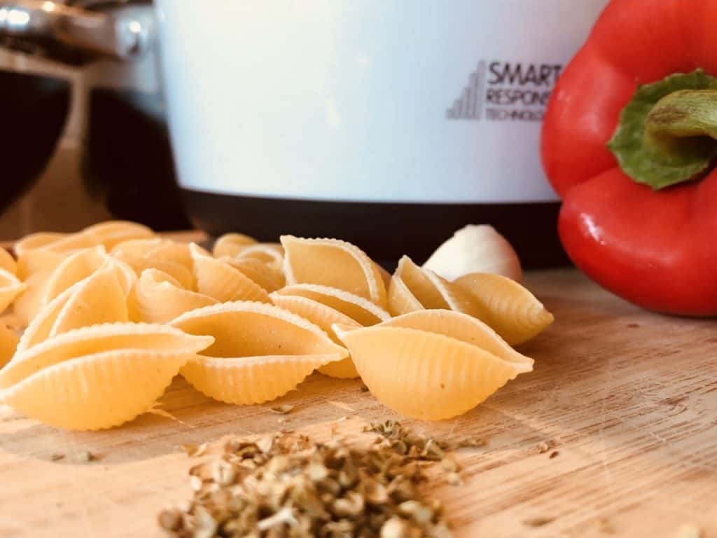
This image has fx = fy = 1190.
**Question:** Tell me the width of the conchiglie pasta at 431,361 in the real world. In cm, please. No need to be exact.
**Answer:** 2 centimetres.

**Question:** I need the length of the conchiglie pasta at 431,361. In cm, please. No need to be exact.
**Answer:** 4 centimetres.

**Question:** Of the conchiglie pasta at 431,361 and the garlic clove, which one is farther from the camera?
**Answer:** The garlic clove.

